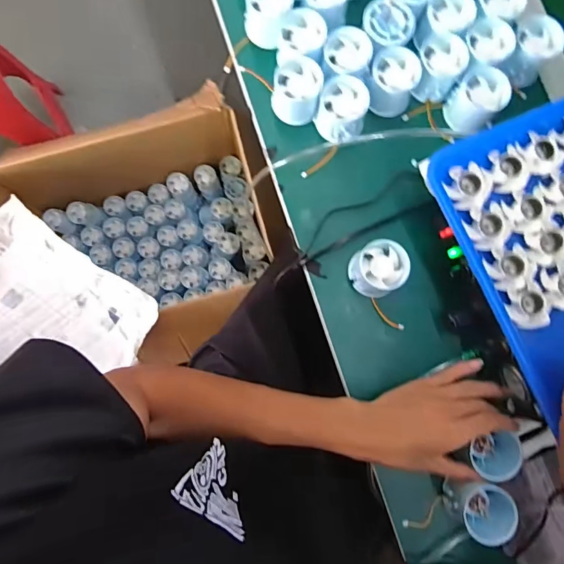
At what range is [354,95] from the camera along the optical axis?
46.3 cm

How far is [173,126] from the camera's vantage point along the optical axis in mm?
822

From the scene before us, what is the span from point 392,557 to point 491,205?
37.6 cm

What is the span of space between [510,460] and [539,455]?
5.3cm

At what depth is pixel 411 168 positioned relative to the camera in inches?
19.41

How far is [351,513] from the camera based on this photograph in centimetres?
46.4

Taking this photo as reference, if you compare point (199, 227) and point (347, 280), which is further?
point (199, 227)

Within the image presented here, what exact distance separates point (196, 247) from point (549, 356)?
816 mm

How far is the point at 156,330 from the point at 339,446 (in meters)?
0.54

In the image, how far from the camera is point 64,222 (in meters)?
1.01

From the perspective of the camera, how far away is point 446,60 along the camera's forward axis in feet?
1.56

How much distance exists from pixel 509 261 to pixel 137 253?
34.07 inches

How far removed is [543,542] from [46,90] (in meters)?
1.36

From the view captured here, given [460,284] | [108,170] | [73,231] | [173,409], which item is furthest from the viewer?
[73,231]

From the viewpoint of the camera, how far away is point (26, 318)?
74.1 cm

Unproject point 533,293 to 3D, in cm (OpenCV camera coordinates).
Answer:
(23.6, 1.1, 39.5)

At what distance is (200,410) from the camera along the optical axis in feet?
1.32

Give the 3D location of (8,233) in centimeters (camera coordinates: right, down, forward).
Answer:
(-48.7, -8.6, 74.7)

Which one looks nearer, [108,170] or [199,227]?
[108,170]

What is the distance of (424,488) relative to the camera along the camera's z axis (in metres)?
0.45

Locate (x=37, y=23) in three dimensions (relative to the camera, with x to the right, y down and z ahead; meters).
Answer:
(-1.060, -1.119, 1.803)

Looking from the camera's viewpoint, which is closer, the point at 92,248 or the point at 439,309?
the point at 439,309

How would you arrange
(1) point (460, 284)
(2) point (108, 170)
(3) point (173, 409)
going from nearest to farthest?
(3) point (173, 409) < (1) point (460, 284) < (2) point (108, 170)
